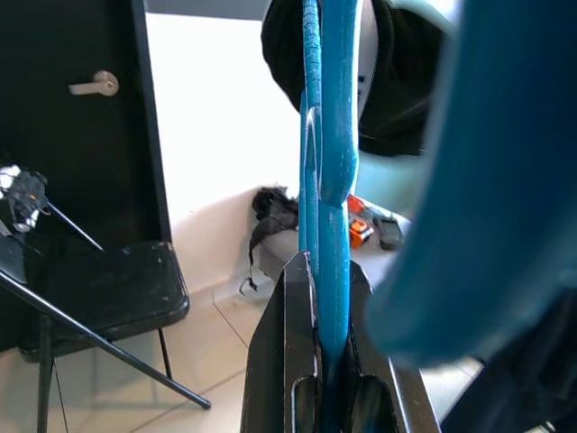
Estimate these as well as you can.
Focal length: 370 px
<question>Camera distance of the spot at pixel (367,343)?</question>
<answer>6.9 cm</answer>
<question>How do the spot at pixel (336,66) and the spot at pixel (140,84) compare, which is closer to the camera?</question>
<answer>the spot at pixel (336,66)</answer>
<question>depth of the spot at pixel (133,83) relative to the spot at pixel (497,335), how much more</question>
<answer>92.4 cm</answer>
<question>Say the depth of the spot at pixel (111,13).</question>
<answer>91.0 cm</answer>
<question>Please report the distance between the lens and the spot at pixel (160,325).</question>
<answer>87.1 cm</answer>
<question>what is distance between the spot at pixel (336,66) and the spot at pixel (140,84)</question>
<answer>103.8 cm</answer>
